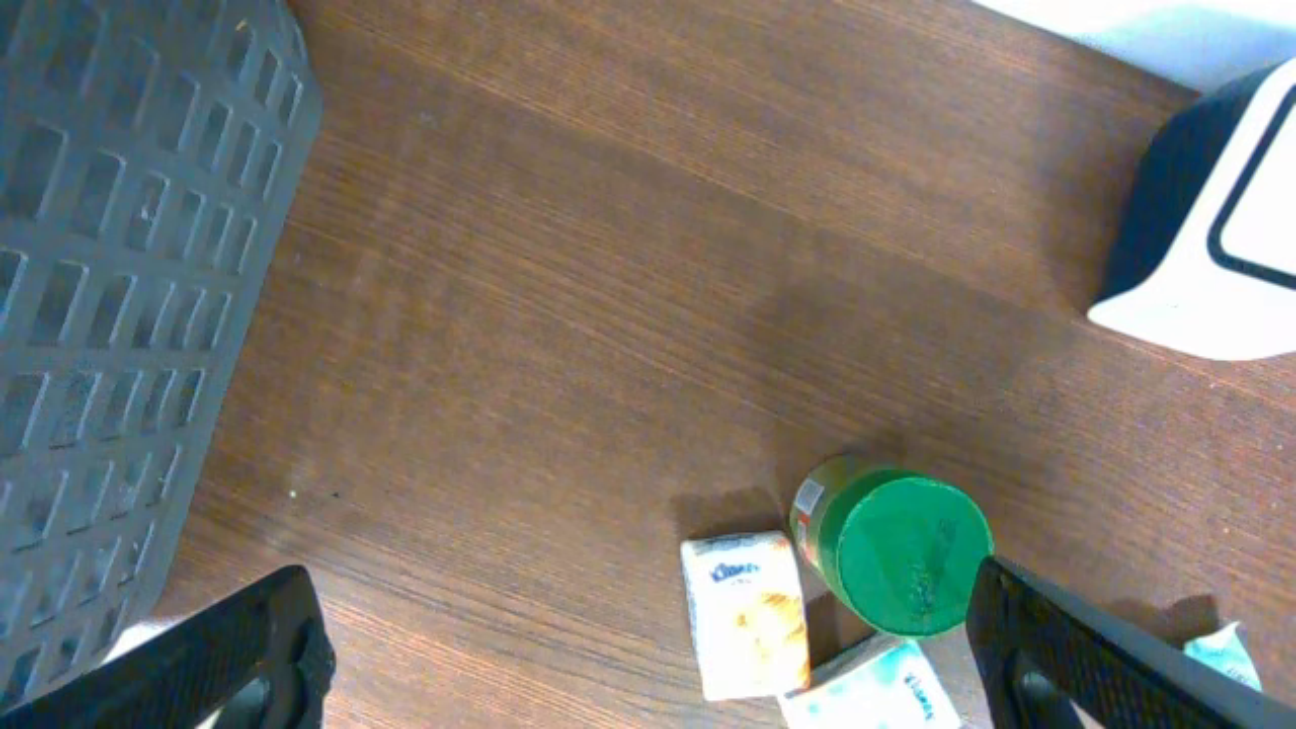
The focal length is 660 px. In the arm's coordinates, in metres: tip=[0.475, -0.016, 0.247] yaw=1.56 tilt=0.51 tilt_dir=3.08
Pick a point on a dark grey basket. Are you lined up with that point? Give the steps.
Dark grey basket: pixel (158, 92)
Going straight down, the gripper lands at: (634, 456)
Gap right in the picture: about -0.160 m
Gap up in the picture: about 0.130 m
Picture right, in the arm's axes = (cos(yaw), sin(yaw)) = (cos(1.56), sin(1.56)) = (0.011, 1.000)
Picture up, in the arm's axes = (-sin(yaw), cos(yaw)) = (-1.000, 0.011)
Move = gap right * picture right + gap up * picture up = -0.160 * (0.011, 1.000) + 0.130 * (-1.000, 0.011) = (-0.132, -0.159) m
Goal = tip + move = (0.475, -0.016) + (-0.132, -0.159) = (0.343, -0.175) m
Distance to move = sqrt((-0.132)^2 + (-0.159)^2) = 0.207 m
Lined up (within 0.02 m)? 0.207 >= 0.02, so no
